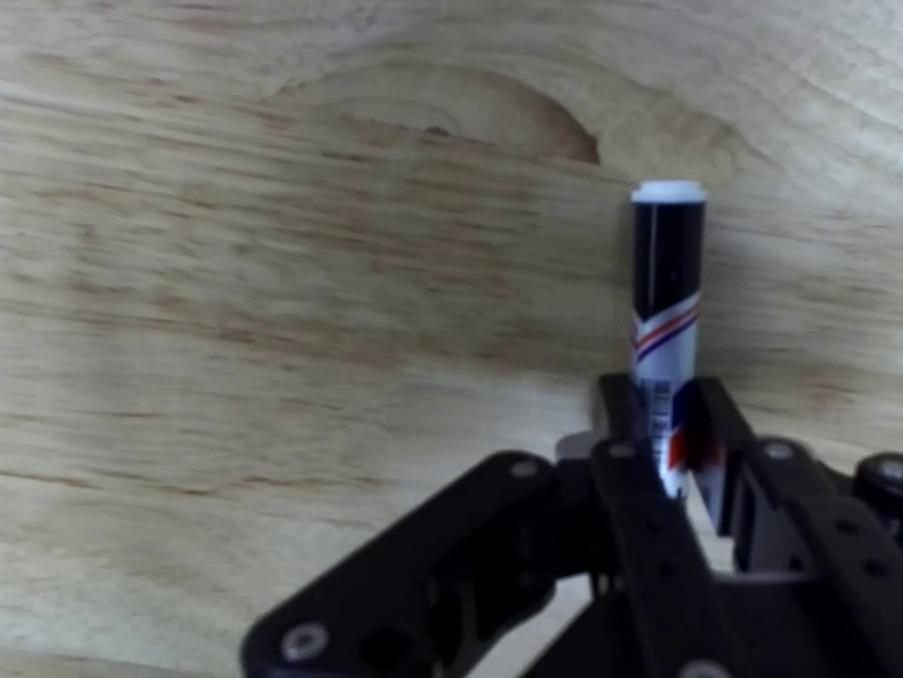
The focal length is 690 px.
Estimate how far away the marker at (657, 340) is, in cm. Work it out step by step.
Real span ≈ 1.5 cm
Edge pixels: (632, 340), (696, 340)
Span in the image = 696 - 632 = 64 px
Depth = focal length · real span / span in the image = 690 · 1.5 / 64 = 16.2 cm
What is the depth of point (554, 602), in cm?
18.7
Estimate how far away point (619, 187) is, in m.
0.162
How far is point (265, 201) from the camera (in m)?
0.160
